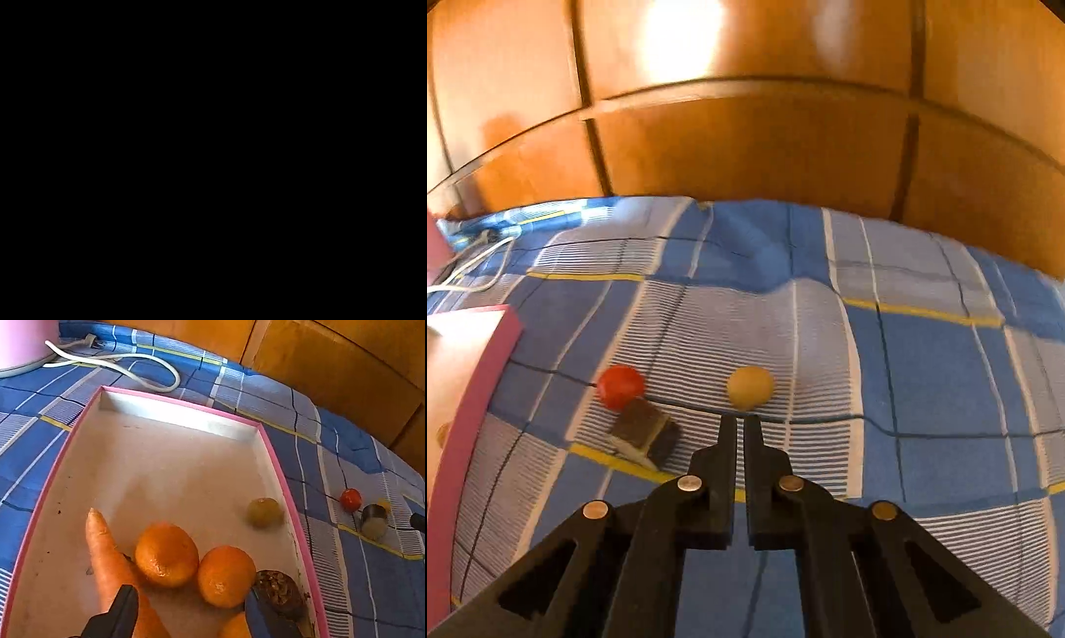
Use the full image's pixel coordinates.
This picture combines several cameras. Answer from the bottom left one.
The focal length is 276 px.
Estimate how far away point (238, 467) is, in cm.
27.4
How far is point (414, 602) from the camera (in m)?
0.233
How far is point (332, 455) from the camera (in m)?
0.367
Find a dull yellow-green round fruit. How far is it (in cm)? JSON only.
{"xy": [264, 512], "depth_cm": 22.1}
